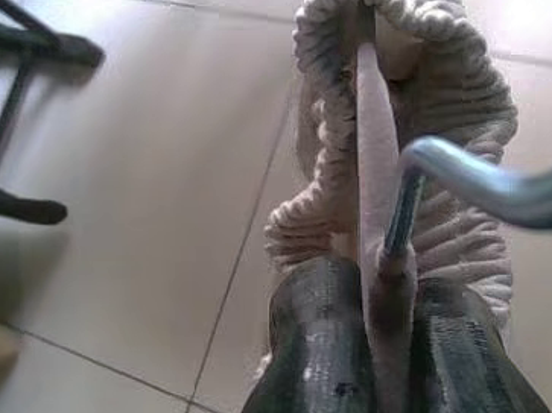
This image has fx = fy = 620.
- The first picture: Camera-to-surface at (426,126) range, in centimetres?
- 13.2 centimetres
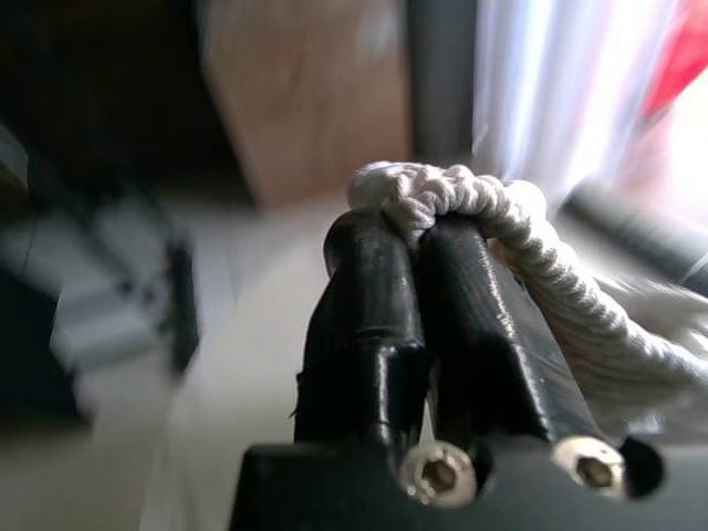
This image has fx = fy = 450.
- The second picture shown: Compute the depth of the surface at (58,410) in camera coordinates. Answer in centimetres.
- 80.3 centimetres
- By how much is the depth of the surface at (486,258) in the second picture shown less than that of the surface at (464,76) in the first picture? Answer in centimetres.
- 5.8 centimetres
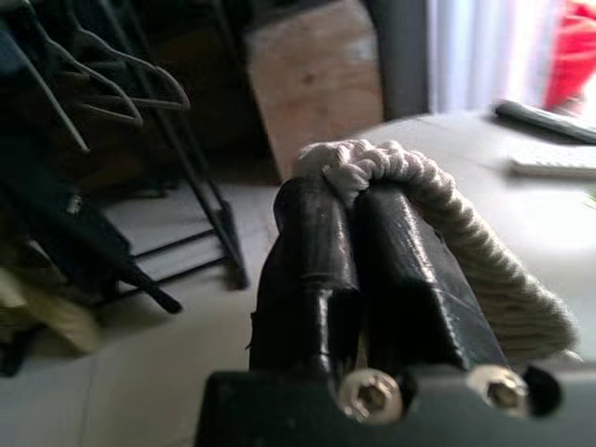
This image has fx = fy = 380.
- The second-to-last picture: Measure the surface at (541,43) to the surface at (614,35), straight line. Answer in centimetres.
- 13.6 centimetres
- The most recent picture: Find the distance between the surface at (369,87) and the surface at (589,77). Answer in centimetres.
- 74.9 centimetres
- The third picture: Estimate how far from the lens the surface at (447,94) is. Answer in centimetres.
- 106.7 centimetres
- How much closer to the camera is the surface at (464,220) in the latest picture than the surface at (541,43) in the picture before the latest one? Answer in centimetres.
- 68.0 centimetres
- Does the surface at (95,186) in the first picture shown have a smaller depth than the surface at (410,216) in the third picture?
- no
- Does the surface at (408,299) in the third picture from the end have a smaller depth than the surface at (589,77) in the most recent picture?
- yes
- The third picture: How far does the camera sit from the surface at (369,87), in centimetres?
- 113.9 centimetres
